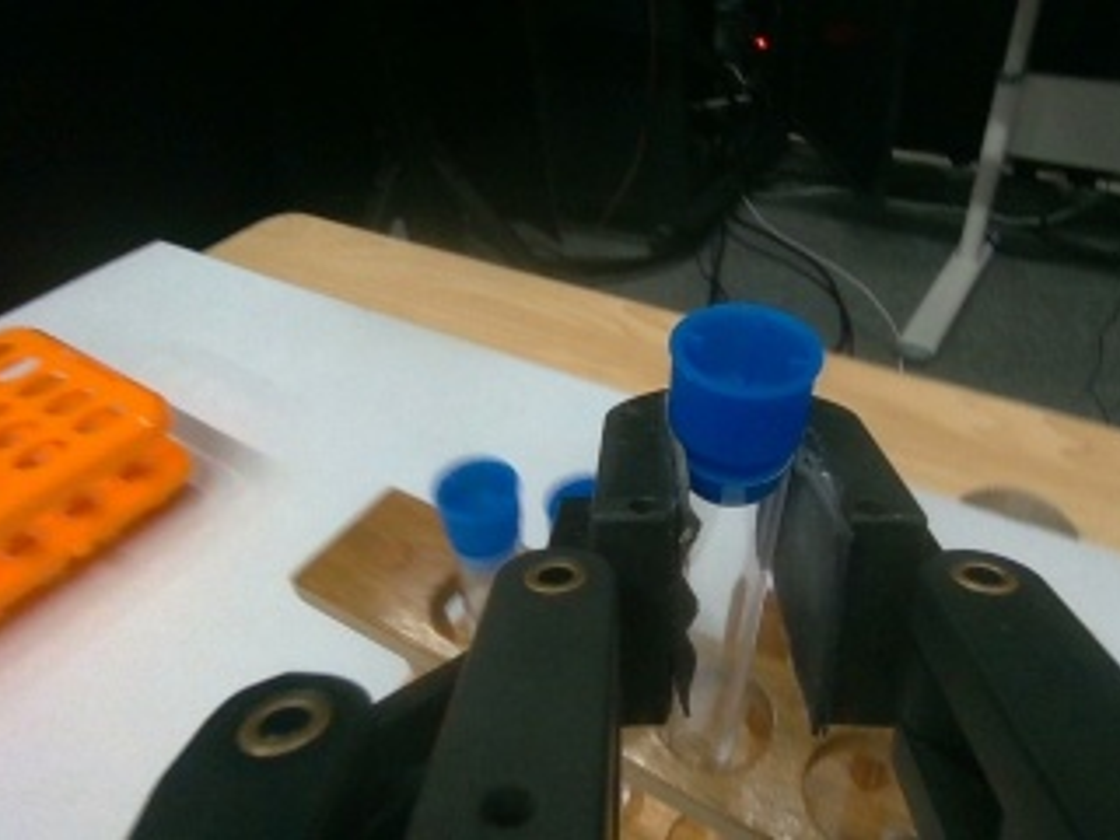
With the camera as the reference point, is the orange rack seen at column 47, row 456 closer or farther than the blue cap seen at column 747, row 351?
farther
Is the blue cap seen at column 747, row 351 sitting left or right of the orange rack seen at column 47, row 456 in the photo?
right
